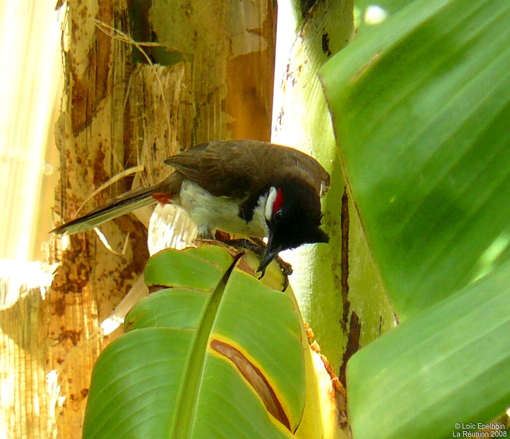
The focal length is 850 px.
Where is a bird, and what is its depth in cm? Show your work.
Location: (234, 194)
Edge pixels: (53, 229), (326, 190)
Apparent size = sqrt((326 - 53)**2 + (229 - 190)**2) = 276 px
True size ~ 15.5 cm
Distance = focal length * true size / apparent size = 850 * 15.5 / 276 = 47.7 cm
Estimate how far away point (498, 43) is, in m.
0.27
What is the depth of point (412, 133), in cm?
27.2
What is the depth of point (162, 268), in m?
0.35
